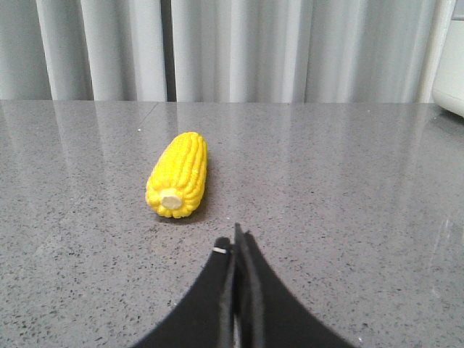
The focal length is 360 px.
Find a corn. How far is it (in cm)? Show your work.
Pixel: (176, 180)
Edges: (152, 171), (205, 177)
Span in the image = sqrt((205 - 152)^2 + (177 - 171)^2) = 53 px
Physical span ≈ 4.9 cm
Distance = focal length * physical span / span in the image = 360 * 4.9 / 53 = 33.3 cm
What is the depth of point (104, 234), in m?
0.30
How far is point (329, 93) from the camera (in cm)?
76.3
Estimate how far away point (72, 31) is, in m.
0.73
